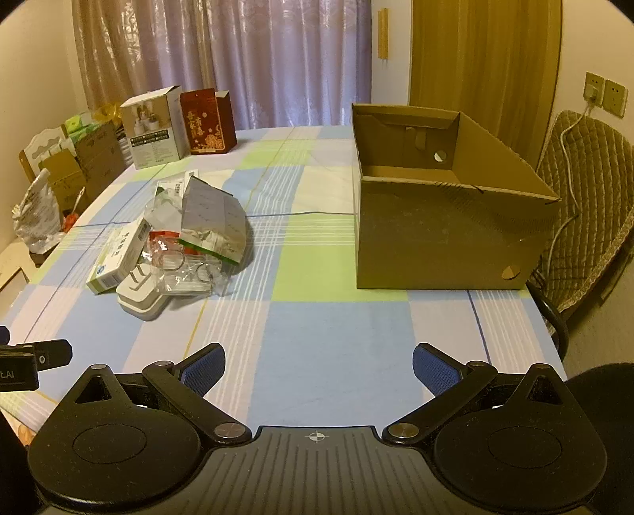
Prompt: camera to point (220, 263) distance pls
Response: Roughly 13.0in.

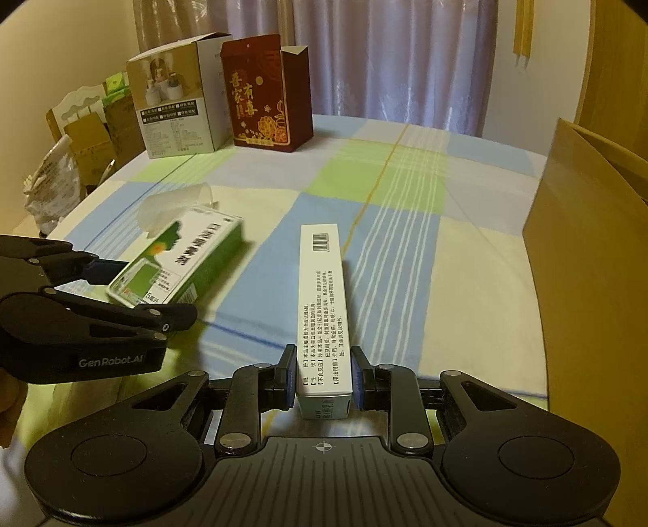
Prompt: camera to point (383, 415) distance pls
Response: Roughly 6.1in.

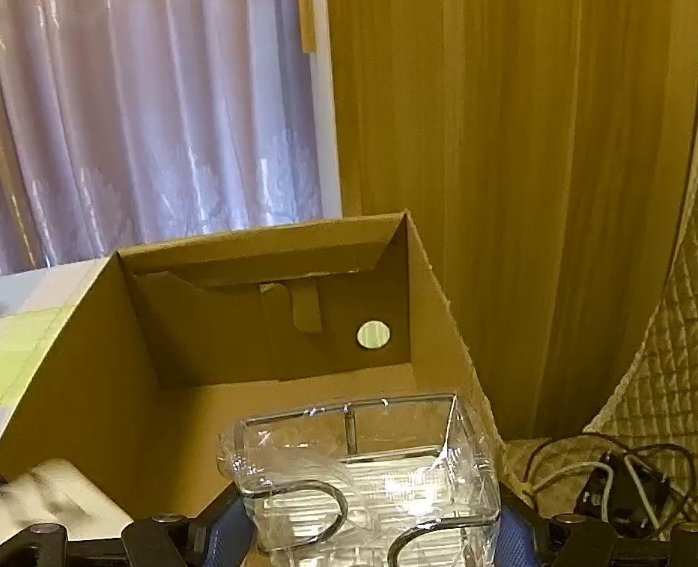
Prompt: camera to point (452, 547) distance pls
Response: Roughly 4.1in.

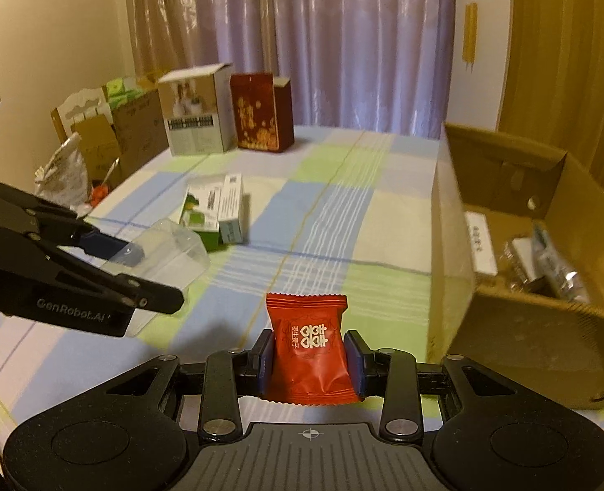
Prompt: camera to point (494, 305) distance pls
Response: Roughly 5.6in.

